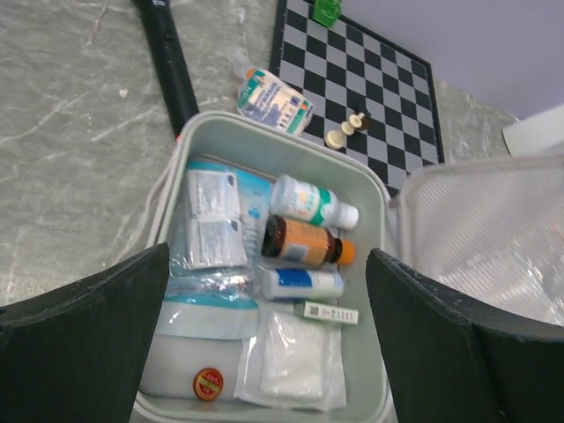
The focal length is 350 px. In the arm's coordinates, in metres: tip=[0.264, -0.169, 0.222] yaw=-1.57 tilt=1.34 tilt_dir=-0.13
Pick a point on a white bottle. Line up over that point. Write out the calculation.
White bottle: at (280, 284)
Where the gripper would land: (171, 313)
Gap right in the image ≈ 0.089 m
Gap up in the image ≈ 0.029 m
Image right, in the arm's axes = (cos(yaw), sin(yaw)) = (cos(-1.57), sin(-1.57)) = (0.001, -1.000)
Image up, in the arm's axes = (-sin(yaw), cos(yaw)) = (1.000, 0.001)
Move = gap right × image right + gap up × image up = 0.089 × (0.001, -1.000) + 0.029 × (1.000, 0.001) = (0.029, -0.089) m
Goal = tip + move = (0.264, -0.169) + (0.029, -0.089) = (0.293, -0.258) m
Distance to move = √(0.029² + (-0.089)²) = 0.094 m
Lined up to begin with (within 0.02 m)? 0.094 ≥ 0.02, so no
